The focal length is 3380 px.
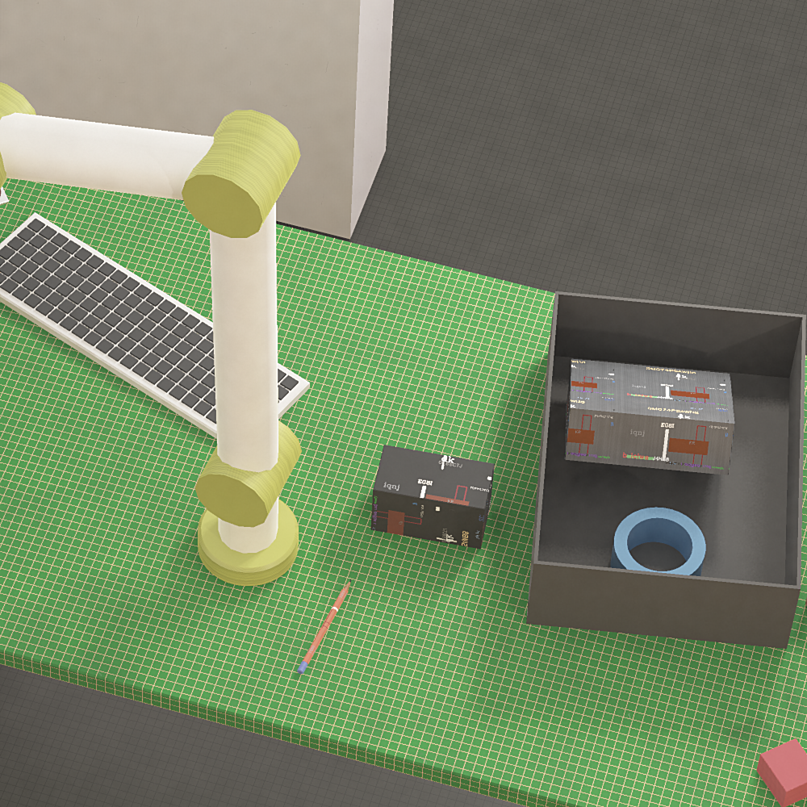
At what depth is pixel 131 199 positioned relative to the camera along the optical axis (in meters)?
4.255

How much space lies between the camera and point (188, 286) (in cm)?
417.1

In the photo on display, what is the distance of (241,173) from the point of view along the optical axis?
3.372 meters

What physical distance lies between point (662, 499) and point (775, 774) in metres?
0.410

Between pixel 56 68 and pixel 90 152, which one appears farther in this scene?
pixel 56 68

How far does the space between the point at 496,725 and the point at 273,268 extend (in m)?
0.620

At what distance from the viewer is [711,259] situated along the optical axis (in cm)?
540.1

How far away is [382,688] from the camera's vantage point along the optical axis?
382.0 centimetres

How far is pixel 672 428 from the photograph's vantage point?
12.793 feet

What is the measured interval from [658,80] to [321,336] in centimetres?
165.9

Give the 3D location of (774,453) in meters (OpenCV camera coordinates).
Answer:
(0.444, 0.060, 4.045)

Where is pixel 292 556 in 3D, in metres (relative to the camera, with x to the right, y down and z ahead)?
(-0.128, 0.177, 3.903)

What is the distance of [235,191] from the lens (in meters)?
3.373

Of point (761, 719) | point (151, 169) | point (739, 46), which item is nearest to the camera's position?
point (151, 169)

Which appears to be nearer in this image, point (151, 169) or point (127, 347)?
point (151, 169)

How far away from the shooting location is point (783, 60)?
223.52 inches

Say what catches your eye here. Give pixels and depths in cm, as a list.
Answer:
- keyboard (119, 320): 411.2 cm

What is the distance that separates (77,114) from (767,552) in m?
1.795
